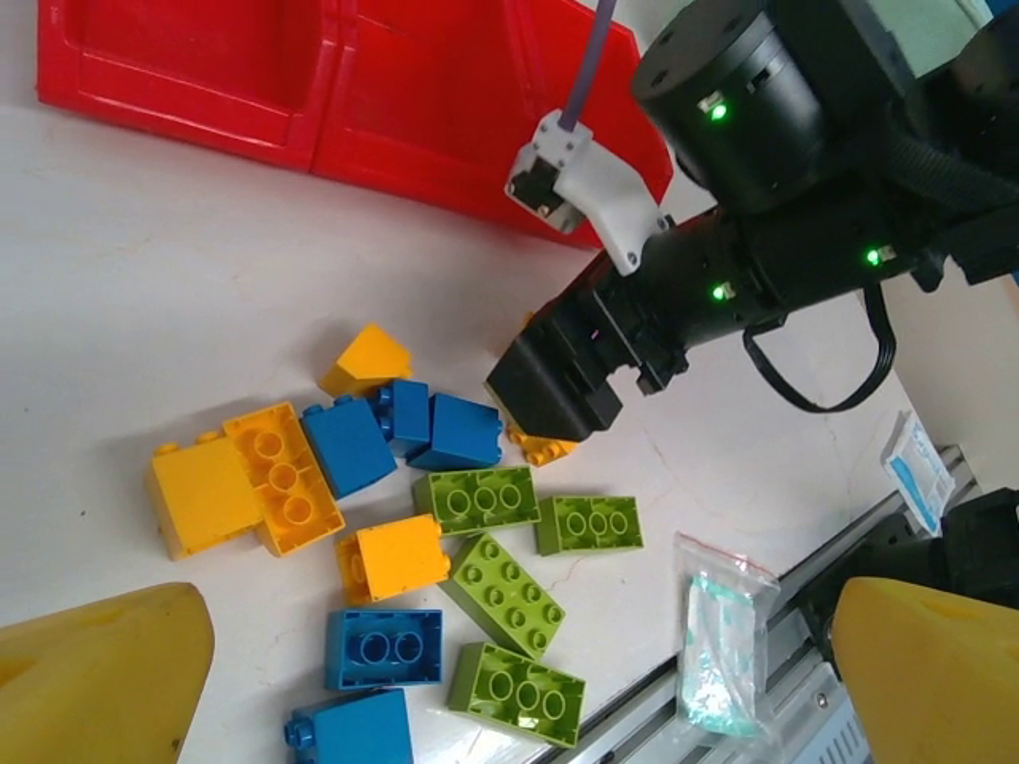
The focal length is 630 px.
Question: What's the minimum gripper opening that fits around the lime green lego located at x=475, y=500? (in cm)
Answer: roughly 3.2 cm

Question: The blue brick located at x=376, y=648 or the lime green lego located at x=475, y=500, which one's closer?
Answer: the blue brick

Question: how far away is the blue brick located at x=376, y=648 from the lime green lego located at x=475, y=500
(in cm)
Answer: roughly 8.4 cm

